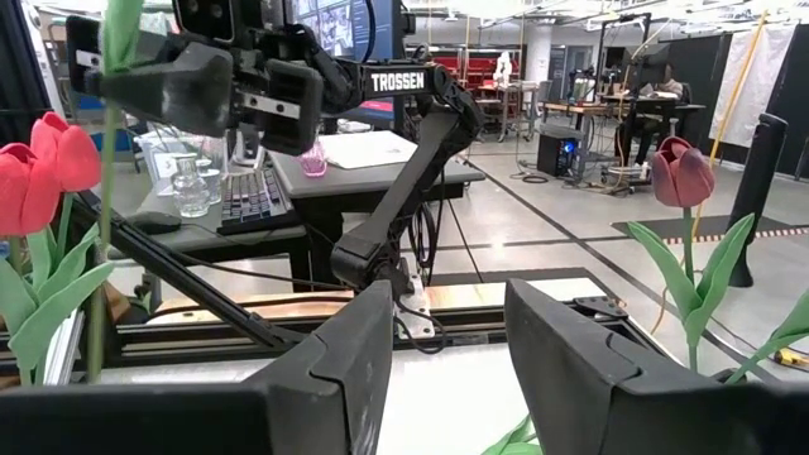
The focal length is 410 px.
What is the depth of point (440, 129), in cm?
58.2
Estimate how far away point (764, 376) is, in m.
1.62
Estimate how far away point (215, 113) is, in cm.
28.0
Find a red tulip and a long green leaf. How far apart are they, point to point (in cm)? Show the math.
Red tulip: at (684, 182), depth ≈ 25.8 cm
Long green leaf: at (71, 267), depth ≈ 26.1 cm
Difference in the image plane ≈ 39.8 cm
Depth difference = 26.1 - 25.8 = 0.3 cm
Total distance = sqrt(difference in the image plane^2 + depth difference^2) = sqrt(39.8^2 + 0.3^2) = 39.8 cm
